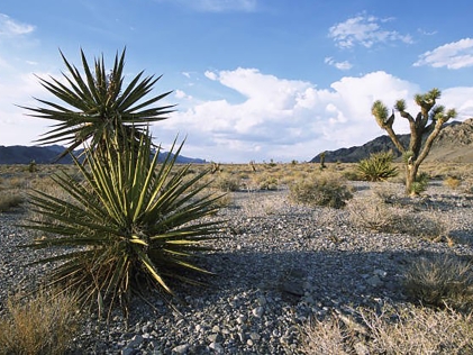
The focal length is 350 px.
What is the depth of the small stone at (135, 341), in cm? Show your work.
Edge pixels: (129, 347), (141, 335)
True span ≈ 16.9 cm
Apparent span = sqrt((141 - 129)^2 + (347 - 335)^2) = 17 px
Depth = focal length * true span / apparent span = 350 * 16.9 / 17 = 347.9 cm
